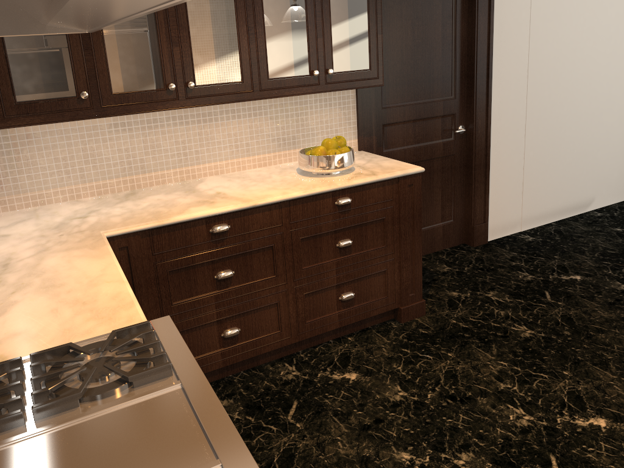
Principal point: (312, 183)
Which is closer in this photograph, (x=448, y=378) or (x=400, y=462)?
(x=400, y=462)

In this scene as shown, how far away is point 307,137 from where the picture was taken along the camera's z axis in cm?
329

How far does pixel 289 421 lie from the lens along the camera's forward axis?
2.38 m

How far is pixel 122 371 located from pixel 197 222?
1.27 m

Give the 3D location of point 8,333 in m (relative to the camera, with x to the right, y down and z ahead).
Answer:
(-0.82, 0.41, 1.46)

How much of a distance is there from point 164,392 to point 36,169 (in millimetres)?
1860

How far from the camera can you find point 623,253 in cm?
388

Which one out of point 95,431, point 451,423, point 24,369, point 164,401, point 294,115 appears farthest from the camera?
point 294,115

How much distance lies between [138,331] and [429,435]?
1.44 meters

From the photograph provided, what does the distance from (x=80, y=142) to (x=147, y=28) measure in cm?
69

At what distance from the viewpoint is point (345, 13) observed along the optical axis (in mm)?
2915

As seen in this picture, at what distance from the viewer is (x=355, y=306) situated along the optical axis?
2.97 metres

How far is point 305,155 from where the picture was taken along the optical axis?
287 centimetres

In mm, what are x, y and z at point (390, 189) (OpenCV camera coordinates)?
(428, 33, 2916)

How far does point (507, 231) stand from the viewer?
14.2 feet

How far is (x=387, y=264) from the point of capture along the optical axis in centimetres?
301

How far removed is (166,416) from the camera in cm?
109

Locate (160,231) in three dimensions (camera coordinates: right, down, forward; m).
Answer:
(-0.66, 0.21, 2.36)

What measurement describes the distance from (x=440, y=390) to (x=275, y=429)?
0.79 metres

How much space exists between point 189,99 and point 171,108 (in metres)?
0.10

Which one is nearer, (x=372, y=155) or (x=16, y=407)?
(x=16, y=407)

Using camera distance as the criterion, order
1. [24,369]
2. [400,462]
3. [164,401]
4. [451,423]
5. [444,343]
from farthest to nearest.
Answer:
1. [444,343]
2. [451,423]
3. [400,462]
4. [24,369]
5. [164,401]
